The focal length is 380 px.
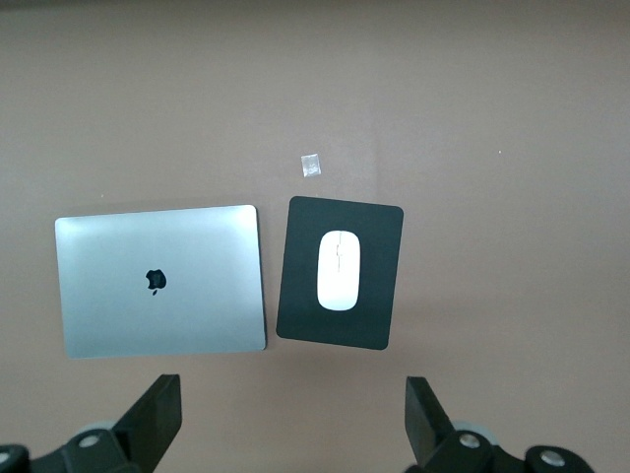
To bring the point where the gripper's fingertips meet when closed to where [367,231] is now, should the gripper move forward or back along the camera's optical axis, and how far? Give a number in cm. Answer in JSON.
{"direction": "forward", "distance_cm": 38.1}

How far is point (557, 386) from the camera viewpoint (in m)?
0.539

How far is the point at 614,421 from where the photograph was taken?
53.6cm

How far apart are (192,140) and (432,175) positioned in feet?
1.147

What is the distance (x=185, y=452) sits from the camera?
57.6 cm

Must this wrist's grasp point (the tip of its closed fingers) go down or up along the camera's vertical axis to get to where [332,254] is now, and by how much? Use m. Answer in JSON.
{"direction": "up", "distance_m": 0.043}

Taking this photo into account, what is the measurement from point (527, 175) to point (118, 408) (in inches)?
27.27

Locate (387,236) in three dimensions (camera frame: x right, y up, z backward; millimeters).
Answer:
(99, 7, -544)

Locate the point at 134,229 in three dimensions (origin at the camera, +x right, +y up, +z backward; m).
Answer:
(-0.270, 0.017, -0.559)

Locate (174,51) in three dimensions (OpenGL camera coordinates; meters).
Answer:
(-0.209, 0.275, -0.551)

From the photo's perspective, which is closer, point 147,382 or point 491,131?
point 491,131

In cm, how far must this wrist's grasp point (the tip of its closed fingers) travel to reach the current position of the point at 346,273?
37.3

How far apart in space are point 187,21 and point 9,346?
562 mm

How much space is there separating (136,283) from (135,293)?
1.5 cm

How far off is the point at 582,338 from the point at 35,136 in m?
0.851

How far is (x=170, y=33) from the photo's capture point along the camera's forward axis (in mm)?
550

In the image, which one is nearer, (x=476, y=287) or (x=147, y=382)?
(x=476, y=287)

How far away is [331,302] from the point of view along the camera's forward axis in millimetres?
540

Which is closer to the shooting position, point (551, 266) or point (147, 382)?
point (551, 266)

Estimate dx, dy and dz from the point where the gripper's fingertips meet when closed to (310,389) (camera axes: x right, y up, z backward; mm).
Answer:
(-1, -157, -396)

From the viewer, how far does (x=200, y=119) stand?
1.814 ft

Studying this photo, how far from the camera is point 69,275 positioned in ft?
1.862

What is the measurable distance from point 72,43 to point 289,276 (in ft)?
1.544

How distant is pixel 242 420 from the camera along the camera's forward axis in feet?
1.865

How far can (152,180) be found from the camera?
561 millimetres
